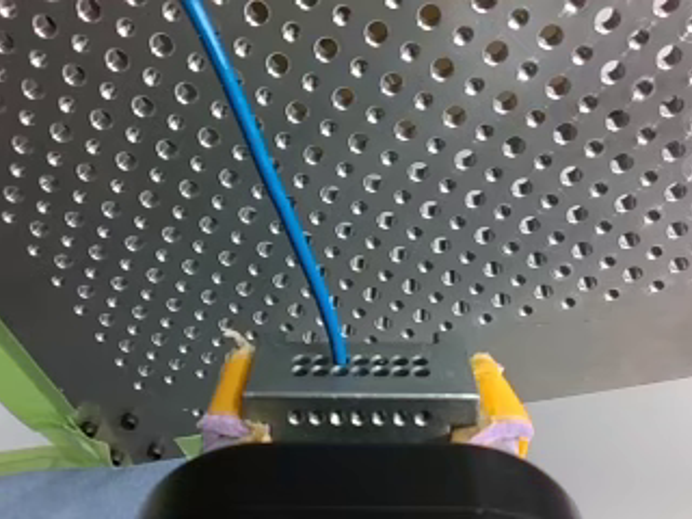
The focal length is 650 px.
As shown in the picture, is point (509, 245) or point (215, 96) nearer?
point (215, 96)

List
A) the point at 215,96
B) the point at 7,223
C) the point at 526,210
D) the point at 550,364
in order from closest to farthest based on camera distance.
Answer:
the point at 215,96, the point at 526,210, the point at 7,223, the point at 550,364

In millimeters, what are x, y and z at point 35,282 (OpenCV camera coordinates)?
(-157, 12, 333)

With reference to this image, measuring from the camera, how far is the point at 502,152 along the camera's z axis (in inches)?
10.65

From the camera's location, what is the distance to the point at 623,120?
0.261m

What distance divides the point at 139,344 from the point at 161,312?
0.029 meters

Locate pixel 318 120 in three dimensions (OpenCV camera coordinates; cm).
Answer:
(-1.1, -5.7, 26.7)

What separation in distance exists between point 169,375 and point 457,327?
164 millimetres

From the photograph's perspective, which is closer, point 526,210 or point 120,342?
point 526,210

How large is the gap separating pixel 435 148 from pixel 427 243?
47mm

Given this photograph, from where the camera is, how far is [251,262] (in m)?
0.315

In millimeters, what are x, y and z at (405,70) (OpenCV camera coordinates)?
(23, -73, 253)

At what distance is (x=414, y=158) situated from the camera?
0.275 metres

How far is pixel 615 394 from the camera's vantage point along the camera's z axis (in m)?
0.356

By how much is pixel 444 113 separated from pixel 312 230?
0.081 m

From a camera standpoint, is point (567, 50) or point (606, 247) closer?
point (567, 50)

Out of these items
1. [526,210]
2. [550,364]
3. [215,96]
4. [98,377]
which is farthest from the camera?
[98,377]

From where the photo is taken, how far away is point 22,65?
26.4cm

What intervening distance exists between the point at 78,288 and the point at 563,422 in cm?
27.7

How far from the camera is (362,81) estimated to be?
257mm

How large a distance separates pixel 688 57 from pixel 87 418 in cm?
36.7

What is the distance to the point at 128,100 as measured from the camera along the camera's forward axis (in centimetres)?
26.9

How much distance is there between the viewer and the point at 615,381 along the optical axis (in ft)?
1.135
